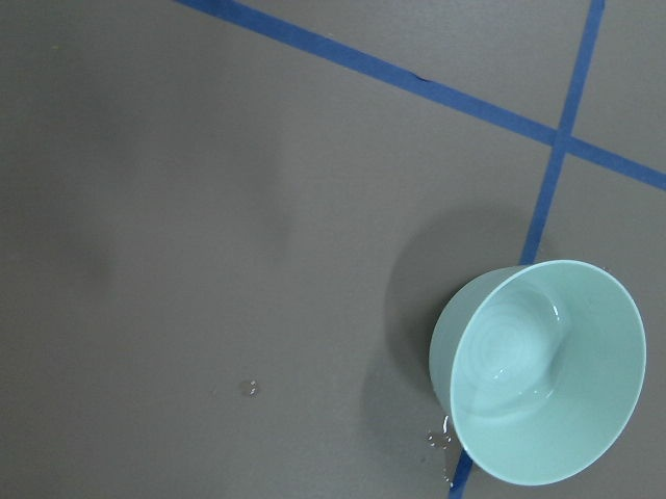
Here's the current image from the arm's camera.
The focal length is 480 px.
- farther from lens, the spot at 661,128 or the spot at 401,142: spot at 661,128
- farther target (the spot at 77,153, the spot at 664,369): spot at 664,369
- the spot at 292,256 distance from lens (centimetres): 24.7
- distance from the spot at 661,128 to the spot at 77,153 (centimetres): 33.2
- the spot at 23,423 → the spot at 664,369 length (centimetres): 38.1
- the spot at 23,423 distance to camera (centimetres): 22.3
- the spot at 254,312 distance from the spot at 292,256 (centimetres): 3.5
